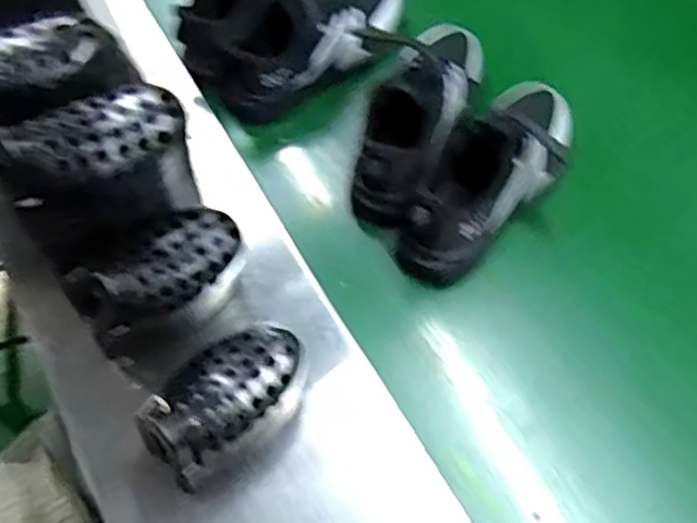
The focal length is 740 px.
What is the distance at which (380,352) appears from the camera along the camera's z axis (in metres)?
0.673

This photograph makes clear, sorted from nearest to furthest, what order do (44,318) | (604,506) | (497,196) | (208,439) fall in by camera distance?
(208,439)
(604,506)
(497,196)
(44,318)

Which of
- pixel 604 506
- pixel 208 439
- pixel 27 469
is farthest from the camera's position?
pixel 27 469

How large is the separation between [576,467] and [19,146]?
0.481 m

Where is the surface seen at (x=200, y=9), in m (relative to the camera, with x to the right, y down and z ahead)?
(-0.149, -0.255, 0.747)

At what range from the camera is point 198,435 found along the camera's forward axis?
0.502 m

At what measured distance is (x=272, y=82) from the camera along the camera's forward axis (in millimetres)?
730

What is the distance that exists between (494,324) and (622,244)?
0.146 meters

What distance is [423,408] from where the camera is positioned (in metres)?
0.645

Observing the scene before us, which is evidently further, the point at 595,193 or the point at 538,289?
the point at 595,193

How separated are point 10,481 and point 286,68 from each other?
2.574 ft

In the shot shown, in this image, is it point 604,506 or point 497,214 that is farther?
point 497,214

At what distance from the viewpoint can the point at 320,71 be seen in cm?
74.5

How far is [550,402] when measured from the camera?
24.25 inches

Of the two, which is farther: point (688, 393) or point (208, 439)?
point (688, 393)

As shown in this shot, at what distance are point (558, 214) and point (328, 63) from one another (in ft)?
0.898

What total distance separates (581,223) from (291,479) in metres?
0.351

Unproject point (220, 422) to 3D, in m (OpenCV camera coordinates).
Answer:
(-0.088, 0.110, 0.512)

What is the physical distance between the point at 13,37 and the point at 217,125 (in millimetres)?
293

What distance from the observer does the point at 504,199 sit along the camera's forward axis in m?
0.648

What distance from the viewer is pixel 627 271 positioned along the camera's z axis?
2.165 ft

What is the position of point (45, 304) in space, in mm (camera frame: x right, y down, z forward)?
(-596, 84, 1471)

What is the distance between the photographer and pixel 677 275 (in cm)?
66.0
